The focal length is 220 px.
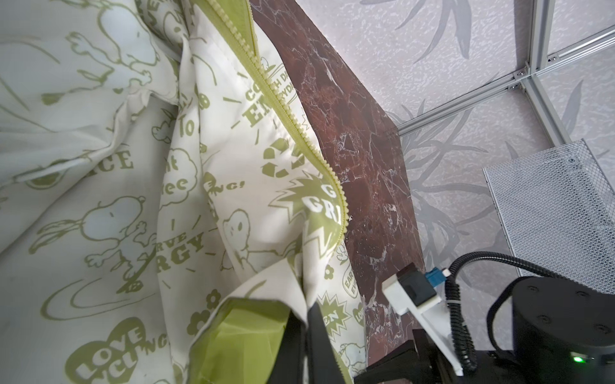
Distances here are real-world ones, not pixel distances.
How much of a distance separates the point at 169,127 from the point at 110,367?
13.7cm

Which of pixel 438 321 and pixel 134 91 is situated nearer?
pixel 134 91

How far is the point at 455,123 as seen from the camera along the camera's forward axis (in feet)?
2.43

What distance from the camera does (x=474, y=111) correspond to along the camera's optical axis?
708mm

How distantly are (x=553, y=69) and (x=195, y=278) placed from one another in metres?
0.96

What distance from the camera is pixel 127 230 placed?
5.13 inches

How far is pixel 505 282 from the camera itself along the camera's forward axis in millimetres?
575

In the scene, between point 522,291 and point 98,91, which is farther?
point 522,291

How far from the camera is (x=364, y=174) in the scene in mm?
475

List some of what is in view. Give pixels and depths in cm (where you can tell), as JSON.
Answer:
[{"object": "blue plug", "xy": [434, 276], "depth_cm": 22.9}, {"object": "round black housing", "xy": [549, 325], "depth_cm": 15.5}, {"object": "small green light", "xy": [577, 358]}]

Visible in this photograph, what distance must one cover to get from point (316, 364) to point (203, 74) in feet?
0.52

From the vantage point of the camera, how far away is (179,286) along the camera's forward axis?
138 mm

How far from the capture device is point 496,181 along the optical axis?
1.898 feet

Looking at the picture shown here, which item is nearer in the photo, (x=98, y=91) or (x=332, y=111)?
(x=98, y=91)

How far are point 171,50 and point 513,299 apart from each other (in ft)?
1.06

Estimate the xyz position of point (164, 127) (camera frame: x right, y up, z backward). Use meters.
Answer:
(-0.102, 0.043, -0.155)

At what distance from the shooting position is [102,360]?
11.0cm

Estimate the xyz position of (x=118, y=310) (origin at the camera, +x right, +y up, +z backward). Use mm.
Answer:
(-105, -62, -120)
